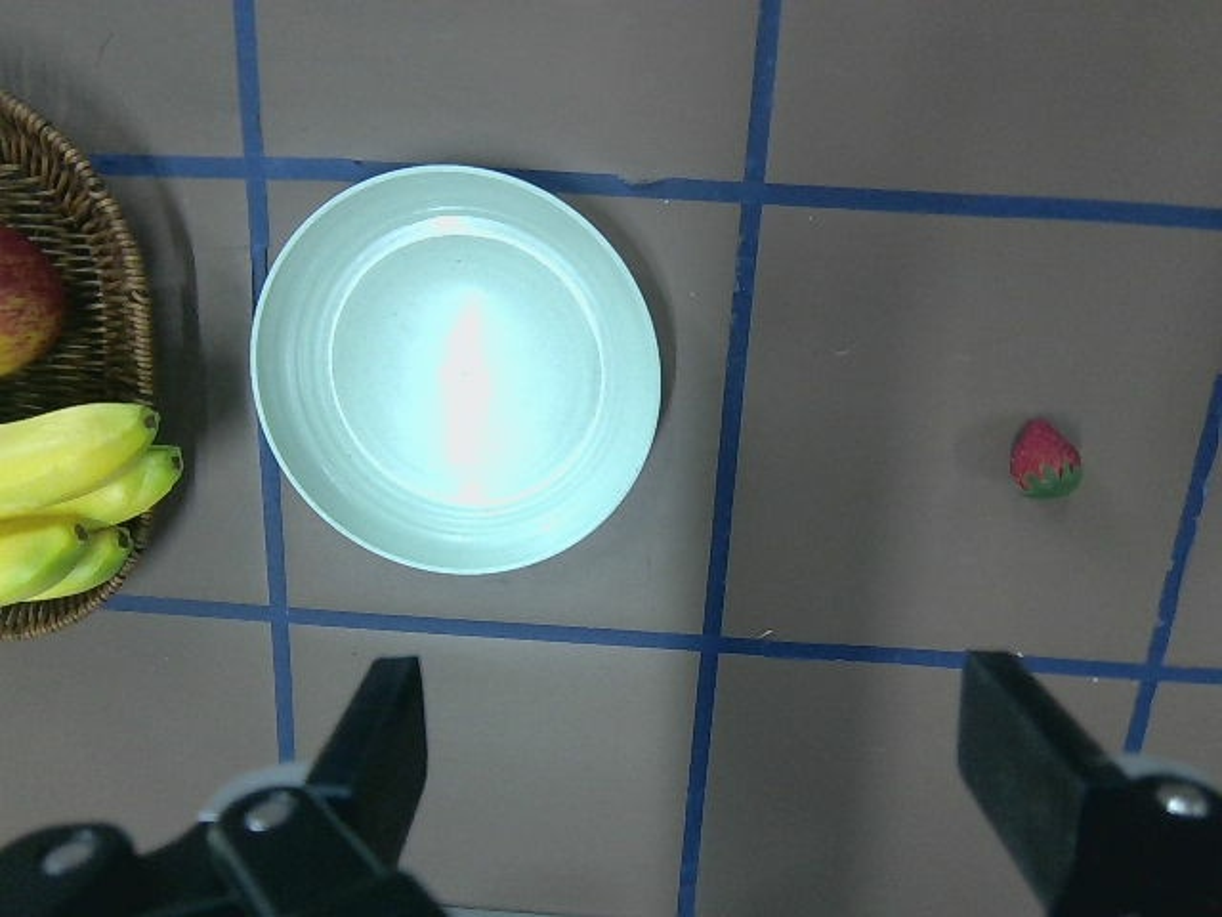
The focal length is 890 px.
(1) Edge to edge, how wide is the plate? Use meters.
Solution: around 0.198 m
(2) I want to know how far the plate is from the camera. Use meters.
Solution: around 0.450 m
